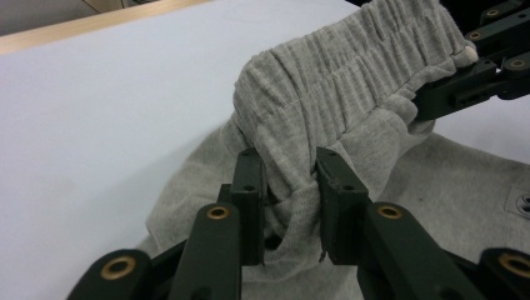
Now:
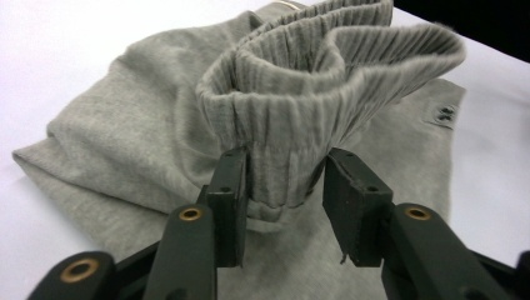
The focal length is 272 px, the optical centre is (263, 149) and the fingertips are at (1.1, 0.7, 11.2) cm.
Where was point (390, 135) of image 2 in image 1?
[470, 230]
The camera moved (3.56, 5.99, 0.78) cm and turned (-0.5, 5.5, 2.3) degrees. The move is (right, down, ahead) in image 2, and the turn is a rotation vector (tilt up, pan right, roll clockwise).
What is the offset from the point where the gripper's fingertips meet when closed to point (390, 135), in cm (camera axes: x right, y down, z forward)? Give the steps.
Match in image 1: (470, 230)
Lens distortion: small
Without the rotation = (470, 230) rotated by (0.5, -5.5, -2.3) degrees = (434, 215)
Disparity in y = 215 - 135 = 80 px
Pixels from centre = 215 - 149 = 66 px
Depth = (focal length × move down - pixels from centre × move ahead) / disparity = (272 × 5.99 - 66 × 0.78) / 80 = (1629.28 - 51.48) / 80 = 1577.8 / 80 = 19.7 cm
Right of the camera = (x - centre x) × depth / focal length = (390 - 263) × 19.7 / 272 = 9.2 cm
Down from the camera = (y - centre y) × depth / focal length = (135 - 149) × 19.7 / 272 = -1.0 cm
From the fingertips = (right, down, depth) - fingertips = (9.2, -1.0, 19.7) - (1.1, 0.7, 11.2) = (8.1, -1.7, 8.5) cm
Would closing now pinch that exact spot? no
